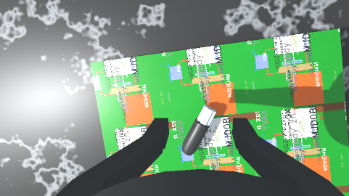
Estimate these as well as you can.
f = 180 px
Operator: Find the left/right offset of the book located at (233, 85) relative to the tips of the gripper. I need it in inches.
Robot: 1.2 in to the right
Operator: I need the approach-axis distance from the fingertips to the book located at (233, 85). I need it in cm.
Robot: 5.2 cm
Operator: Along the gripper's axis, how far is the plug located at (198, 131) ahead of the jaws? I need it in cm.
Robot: 3.1 cm
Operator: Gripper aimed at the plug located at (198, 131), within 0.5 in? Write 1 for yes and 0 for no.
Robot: 0
